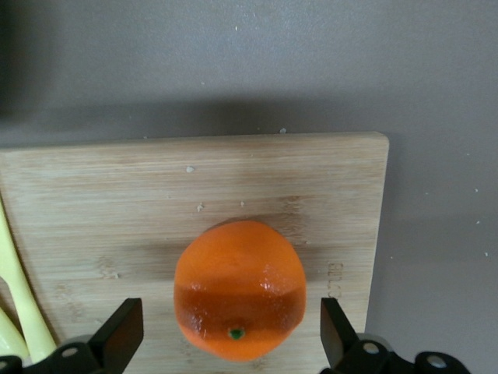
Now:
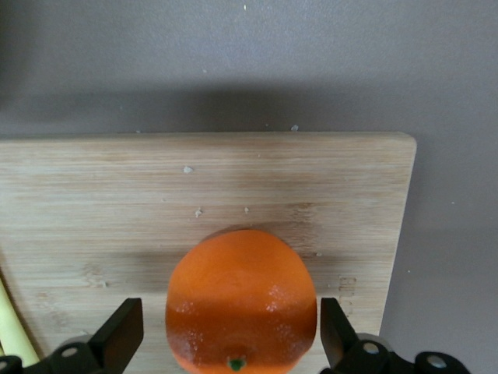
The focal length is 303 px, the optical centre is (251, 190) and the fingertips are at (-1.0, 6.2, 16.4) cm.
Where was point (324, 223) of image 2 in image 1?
[312, 213]
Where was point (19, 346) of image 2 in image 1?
[40, 337]
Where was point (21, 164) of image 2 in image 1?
[43, 168]
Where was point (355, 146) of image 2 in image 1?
[336, 144]
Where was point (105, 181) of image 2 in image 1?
[117, 181]
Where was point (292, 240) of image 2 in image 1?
[284, 230]
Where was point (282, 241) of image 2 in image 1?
[276, 231]
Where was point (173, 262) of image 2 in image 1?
[177, 254]
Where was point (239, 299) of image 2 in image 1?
[238, 279]
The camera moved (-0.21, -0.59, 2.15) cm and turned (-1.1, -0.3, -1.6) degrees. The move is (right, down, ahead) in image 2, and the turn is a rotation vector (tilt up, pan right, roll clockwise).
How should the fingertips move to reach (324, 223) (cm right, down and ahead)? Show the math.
In image 1: (312, 213)
Lens distortion: small
With the camera's turn undone = (312, 213) rotated by (1.1, 0.3, 1.6) degrees = (313, 209)
Disparity in y = 209 - 223 = -14 px
Pixels from centre = 209 - 190 = 19 px
Depth = (focal length * move down - pixels from centre * move ahead) / disparity = (303 * (-0.59) - 19 * 2.15) / (-14) = (-178.77 - 40.85) / (-14) = -219.62 / (-14) = 15.7 cm
Right of the camera = (x - centre x) * depth / focal length = (324 - 251) * 15.7 / 303 = 3.8 cm
Down from the camera = (y - centre y) * depth / focal length = (223 - 190) * 15.7 / 303 = 1.7 cm
Offset = (right, down, depth) - fingertips = (3.8, 1.7, 15.7) - (-1.0, 6.2, 16.4) = (4.8, -4.5, -0.7) cm
Between the fingers? no
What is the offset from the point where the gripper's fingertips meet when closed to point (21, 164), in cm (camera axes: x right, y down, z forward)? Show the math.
In image 1: (43, 168)
Lens distortion: small
With the camera's turn undone = (43, 168) rotated by (1.1, 0.3, 1.6) degrees = (46, 156)
Disparity in x = 46 - 21 = 25 px
Pixels from centre = 46 - 251 = -205 px
Depth = (focal length * move right - pixels from centre * move ahead) / disparity = (303 * (-0.21) - (-205) * 2.15) / 25 = (-63.63 - (-440.75)) / 25 = 377.12 / 25 = 15.1 cm
Right of the camera = (x - centre x) * depth / focal length = (21 - 251) * 15.1 / 303 = -11.5 cm
Down from the camera = (y - centre y) * depth / focal length = (164 - 190) * 15.1 / 303 = -1.3 cm
Offset = (right, down, depth) - fingertips = (-11.5, -1.3, 15.1) - (-1.0, 6.2, 16.4) = (-10.5, -7.5, -1.3) cm
Between the fingers? no
